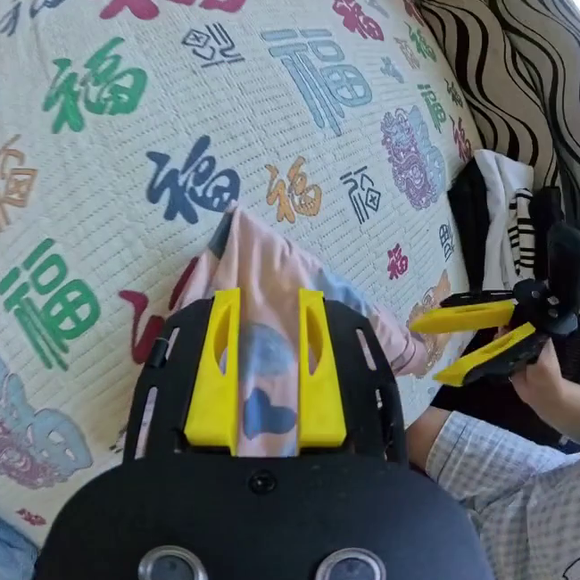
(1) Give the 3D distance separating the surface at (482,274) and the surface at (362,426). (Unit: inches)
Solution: Around 19.0 inches, point to point.
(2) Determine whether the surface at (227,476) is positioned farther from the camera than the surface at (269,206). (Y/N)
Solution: N.
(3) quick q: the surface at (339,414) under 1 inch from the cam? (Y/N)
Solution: N.
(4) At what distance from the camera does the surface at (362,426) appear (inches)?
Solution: About 2.6 inches from the camera.
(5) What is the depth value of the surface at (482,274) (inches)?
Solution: The camera is 15.6 inches from the surface at (482,274).
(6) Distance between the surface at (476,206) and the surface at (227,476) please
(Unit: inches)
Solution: Looks like 19.5 inches.
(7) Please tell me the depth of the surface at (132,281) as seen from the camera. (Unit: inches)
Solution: The depth is 6.4 inches.
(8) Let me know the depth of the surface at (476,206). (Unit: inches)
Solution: Roughly 14.0 inches.
